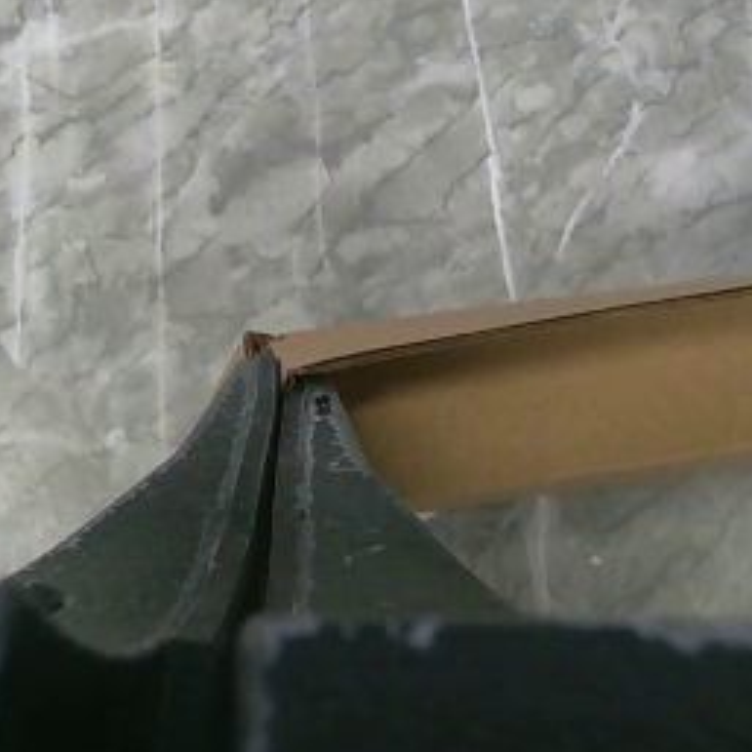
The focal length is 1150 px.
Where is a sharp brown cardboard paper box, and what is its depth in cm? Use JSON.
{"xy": [589, 390], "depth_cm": 15.6}
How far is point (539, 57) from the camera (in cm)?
27.4
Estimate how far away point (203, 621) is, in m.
0.071
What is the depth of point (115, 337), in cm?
23.7
